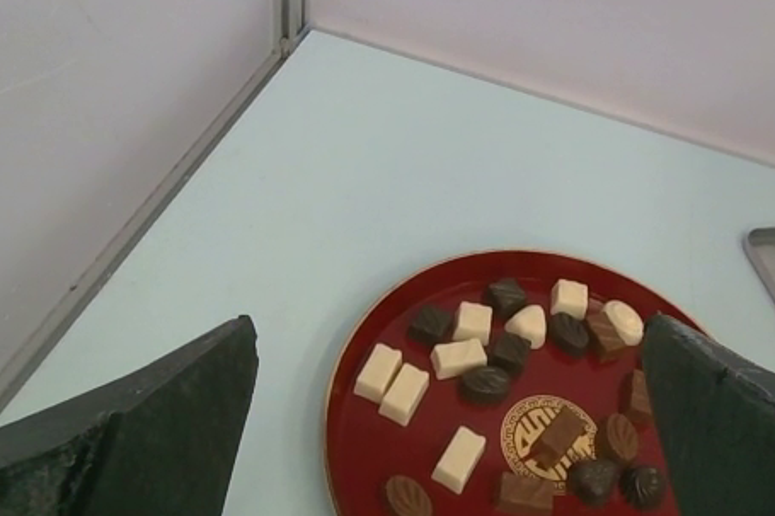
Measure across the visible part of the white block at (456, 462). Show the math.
Real size ≈ 3.6 cm
Endpoints: (445, 485), (473, 433)
Size in pixels = √((473 − 445)² + (485 − 433)²) = 59 px
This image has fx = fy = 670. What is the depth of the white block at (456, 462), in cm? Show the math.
Depth = focal length × real size / size in pixels = 670 × 3.6 / 59 = 40.9 cm
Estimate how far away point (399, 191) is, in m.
0.580
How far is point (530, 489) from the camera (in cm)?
40.1
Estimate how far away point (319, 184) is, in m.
0.568
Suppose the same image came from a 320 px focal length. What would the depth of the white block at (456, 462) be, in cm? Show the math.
Depth = focal length × real size / size in pixels = 320 × 3.6 / 59 = 19.5 cm
